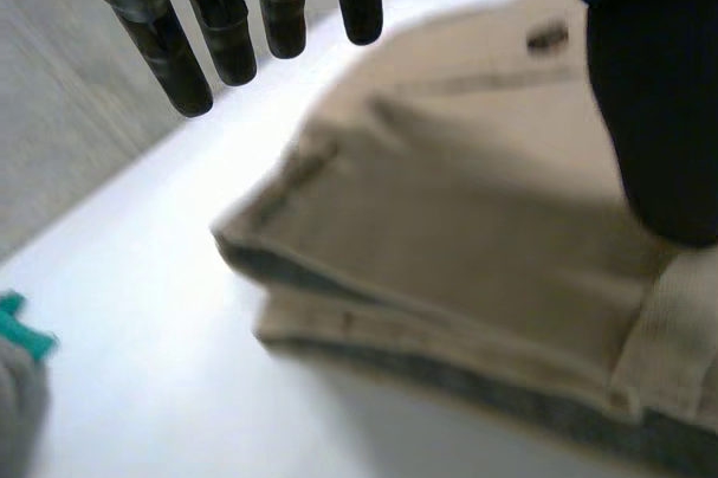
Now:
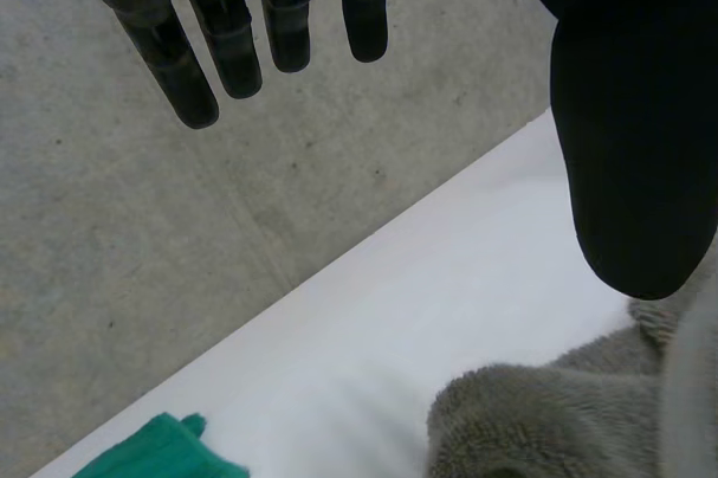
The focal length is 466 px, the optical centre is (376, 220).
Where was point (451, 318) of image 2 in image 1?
[281, 164]
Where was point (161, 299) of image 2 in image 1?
out of view
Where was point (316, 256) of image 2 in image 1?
[166, 117]
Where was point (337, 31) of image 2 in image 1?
out of view
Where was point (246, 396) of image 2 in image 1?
[72, 269]
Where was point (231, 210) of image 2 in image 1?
[43, 63]
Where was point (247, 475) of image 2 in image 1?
[53, 345]
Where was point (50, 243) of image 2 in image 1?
out of view
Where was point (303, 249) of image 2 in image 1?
[149, 109]
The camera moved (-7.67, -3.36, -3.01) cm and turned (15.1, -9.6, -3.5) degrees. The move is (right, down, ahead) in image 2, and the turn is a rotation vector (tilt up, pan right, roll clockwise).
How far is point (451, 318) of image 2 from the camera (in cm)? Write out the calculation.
Same point in image 1: (281, 164)
Lens distortion: small
Corrected for the turn = (281, 164) rotated by (-15.1, 9.6, 3.5) degrees = (360, 284)
Shift in x = 360 - 451 = -91 px
Pixels from centre = 360 - 376 = -16 px
Depth = (focal length * move right - pixels from centre * move ahead) / shift = (466 * (-7.67) - (-16) * (-3.01)) / (-91) = (-3574.22 - 48.16) / (-91) = -3622.38 / (-91) = 39.8 cm
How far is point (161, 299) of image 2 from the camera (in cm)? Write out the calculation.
Same point in image 1: out of view, so can't triangulate
Depth by eye ~ 60.1 cm
